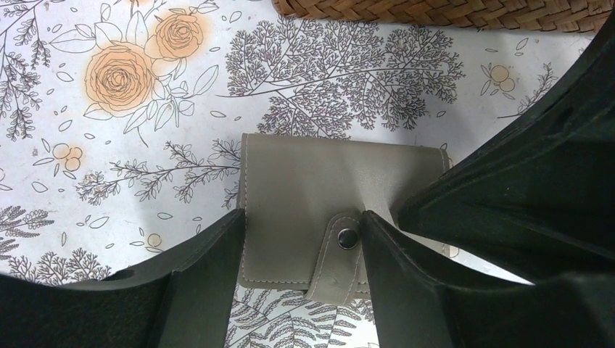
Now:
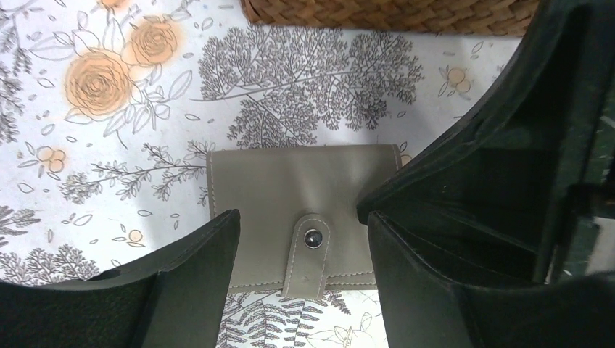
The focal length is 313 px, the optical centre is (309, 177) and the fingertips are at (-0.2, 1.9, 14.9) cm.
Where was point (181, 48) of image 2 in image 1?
[208, 42]
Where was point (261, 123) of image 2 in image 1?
[291, 121]
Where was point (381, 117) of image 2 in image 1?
[420, 116]
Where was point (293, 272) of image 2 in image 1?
[322, 273]
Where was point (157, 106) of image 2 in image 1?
[181, 102]
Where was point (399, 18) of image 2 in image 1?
[442, 11]
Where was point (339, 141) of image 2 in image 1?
[375, 142]
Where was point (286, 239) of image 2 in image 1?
[318, 238]
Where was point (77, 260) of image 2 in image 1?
[91, 266]
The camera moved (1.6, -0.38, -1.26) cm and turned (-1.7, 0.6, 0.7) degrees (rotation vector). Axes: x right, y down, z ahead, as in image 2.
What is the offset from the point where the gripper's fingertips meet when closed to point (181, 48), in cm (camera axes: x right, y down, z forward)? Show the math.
In image 1: (208, 42)
Lens distortion: small
Corrected for the turn = (208, 42) rotated by (1.7, -0.6, -0.7) degrees = (201, 32)
Disparity in x = 201 - 181 = 20 px
Pixels from centre = 201 - 309 = -108 px
Depth = (focal length * move right - pixels from centre * move ahead) / disparity = (313 * 1.6 - (-108) * (-1.26)) / 20 = (500.8 - 136.08) / 20 = 364.72 / 20 = 18.2 cm
Right of the camera = (x - centre x) * depth / focal length = (181 - 309) * 18.2 / 313 = -7.4 cm
Down from the camera = (y - centre y) * depth / focal length = (48 - 177) * 18.2 / 313 = -7.5 cm
From the fingertips = (right, down, depth) - fingertips = (-7.4, -7.5, 18.2) - (-0.2, 1.9, 14.9) = (-7.2, -9.4, 3.3) cm
Between the fingers? no
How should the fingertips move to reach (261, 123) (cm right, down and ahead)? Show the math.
In image 1: (291, 121)
Lens distortion: small
Corrected for the turn = (291, 121) rotated by (1.7, -0.6, -0.7) degrees = (287, 112)
Disparity in x = 287 - 261 = 26 px
Pixels from centre = 287 - 309 = -22 px
Depth = (focal length * move right - pixels from centre * move ahead) / disparity = (313 * 1.6 - (-22) * (-1.26)) / 26 = (500.8 - 27.72) / 26 = 473.08 / 26 = 18.2 cm
Right of the camera = (x - centre x) * depth / focal length = (261 - 309) * 18.2 / 313 = -2.8 cm
Down from the camera = (y - centre y) * depth / focal length = (123 - 177) * 18.2 / 313 = -3.1 cm
From the fingertips = (right, down, depth) - fingertips = (-2.8, -3.1, 18.2) - (-0.2, 1.9, 14.9) = (-2.6, -5.0, 3.3) cm
Between the fingers? no
